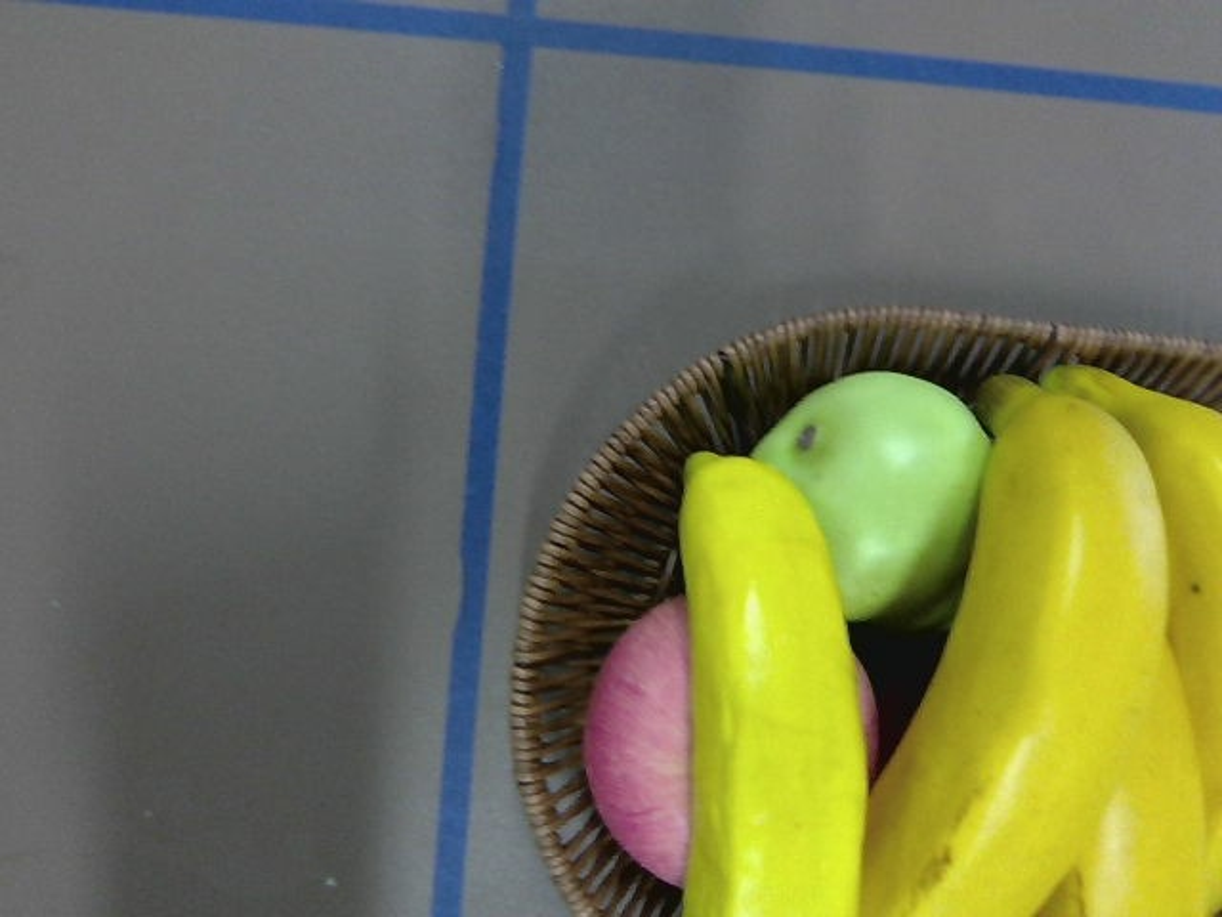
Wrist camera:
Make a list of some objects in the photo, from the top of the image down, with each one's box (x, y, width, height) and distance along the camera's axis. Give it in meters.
1. brown wicker basket: [510, 308, 712, 609]; 0.238 m
2. green apple: [752, 371, 239, 256]; 0.197 m

